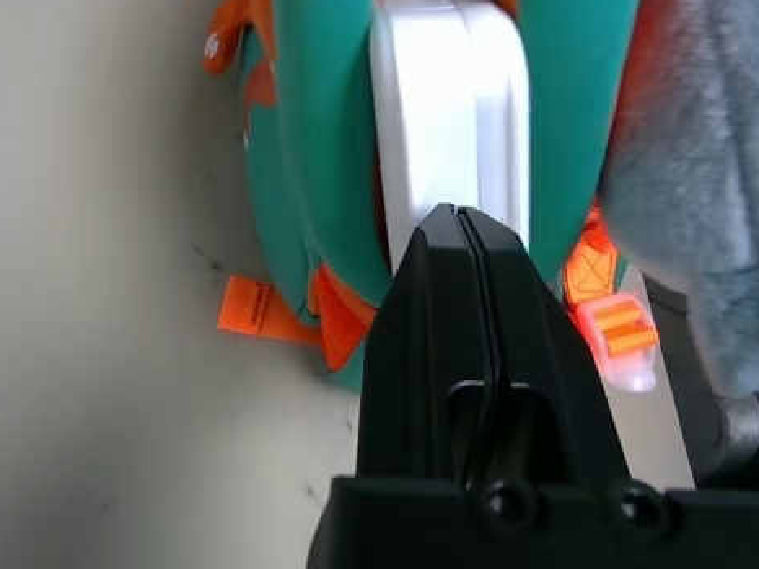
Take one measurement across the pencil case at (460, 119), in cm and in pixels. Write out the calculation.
Real size ≈ 3.2 cm
Edges: (377, 127), (528, 113)
Size in the image = √((528 - 377)² + (127 - 113)²) = 152 px
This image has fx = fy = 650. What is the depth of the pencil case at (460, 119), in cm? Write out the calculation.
Distance = focal length · real size / size in the image = 650 · 3.2 / 152 = 13.7 cm
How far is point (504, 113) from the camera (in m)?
0.13
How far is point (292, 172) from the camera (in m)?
0.15
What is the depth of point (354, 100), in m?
0.14
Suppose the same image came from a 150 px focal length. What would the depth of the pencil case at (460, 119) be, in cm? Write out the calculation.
Distance = focal length · real size / size in the image = 150 · 3.2 / 152 = 3.2 cm
